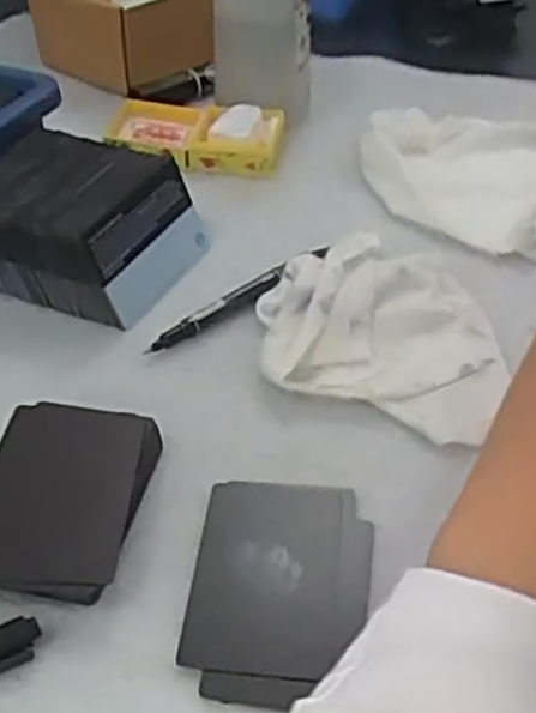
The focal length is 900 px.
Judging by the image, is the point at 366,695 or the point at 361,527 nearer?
the point at 366,695

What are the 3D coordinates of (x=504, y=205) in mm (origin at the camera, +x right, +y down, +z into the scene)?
(136, -86, 522)

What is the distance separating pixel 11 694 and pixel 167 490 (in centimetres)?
10.4

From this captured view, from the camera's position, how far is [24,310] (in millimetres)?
464

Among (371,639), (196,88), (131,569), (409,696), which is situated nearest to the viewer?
(409,696)

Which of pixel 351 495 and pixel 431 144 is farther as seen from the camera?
pixel 431 144

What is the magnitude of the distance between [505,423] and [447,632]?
79 mm

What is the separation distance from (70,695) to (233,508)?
0.327 ft

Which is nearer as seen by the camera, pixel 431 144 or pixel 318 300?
pixel 318 300

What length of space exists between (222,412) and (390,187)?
20.3 centimetres

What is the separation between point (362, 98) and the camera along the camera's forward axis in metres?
0.631

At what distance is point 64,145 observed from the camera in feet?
1.593

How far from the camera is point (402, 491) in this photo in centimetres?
36.5

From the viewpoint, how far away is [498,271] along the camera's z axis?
1.584 ft

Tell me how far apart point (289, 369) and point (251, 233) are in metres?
0.127

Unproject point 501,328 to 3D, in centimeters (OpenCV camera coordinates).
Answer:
(11.5, -1.3, 44.2)

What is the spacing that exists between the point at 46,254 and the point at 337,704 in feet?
0.876

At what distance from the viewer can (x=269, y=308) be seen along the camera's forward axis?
447mm

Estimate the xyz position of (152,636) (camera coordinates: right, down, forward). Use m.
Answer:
(-0.041, 0.101, 0.315)

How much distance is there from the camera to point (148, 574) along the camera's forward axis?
337 mm

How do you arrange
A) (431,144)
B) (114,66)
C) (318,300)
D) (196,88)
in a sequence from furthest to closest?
1. (114,66)
2. (196,88)
3. (431,144)
4. (318,300)

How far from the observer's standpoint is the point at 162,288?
1.545 feet

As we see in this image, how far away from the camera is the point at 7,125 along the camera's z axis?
485 millimetres
